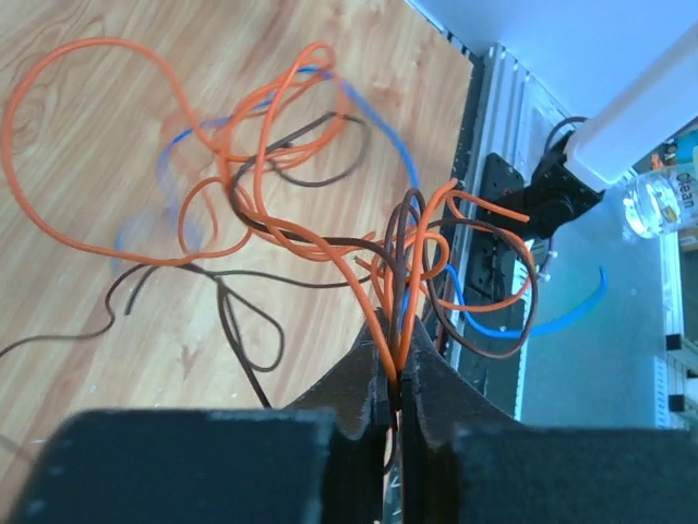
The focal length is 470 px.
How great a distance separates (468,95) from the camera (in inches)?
25.23

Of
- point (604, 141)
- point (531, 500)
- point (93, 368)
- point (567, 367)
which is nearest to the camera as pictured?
point (531, 500)

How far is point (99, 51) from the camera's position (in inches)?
14.80

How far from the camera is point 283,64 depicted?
46.9 centimetres

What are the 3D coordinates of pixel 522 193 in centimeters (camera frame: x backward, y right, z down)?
(-52.6, 20.1, -7.9)

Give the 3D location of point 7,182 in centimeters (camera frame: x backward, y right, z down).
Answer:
(-32.4, -21.7, -5.0)

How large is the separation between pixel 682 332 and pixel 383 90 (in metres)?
0.733

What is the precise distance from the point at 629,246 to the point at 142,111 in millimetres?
781

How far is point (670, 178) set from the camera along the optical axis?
0.744 m

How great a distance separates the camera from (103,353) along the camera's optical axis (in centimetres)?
32.8

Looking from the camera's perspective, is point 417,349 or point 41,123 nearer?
point 417,349

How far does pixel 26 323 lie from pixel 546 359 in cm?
53.4

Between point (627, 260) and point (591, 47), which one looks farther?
point (627, 260)

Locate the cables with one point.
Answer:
(255, 186)

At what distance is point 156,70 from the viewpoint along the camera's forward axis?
39.7 cm

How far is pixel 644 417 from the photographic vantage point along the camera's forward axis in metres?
0.681

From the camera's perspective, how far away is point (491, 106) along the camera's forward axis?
65.1cm

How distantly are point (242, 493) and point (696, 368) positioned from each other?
101.3cm
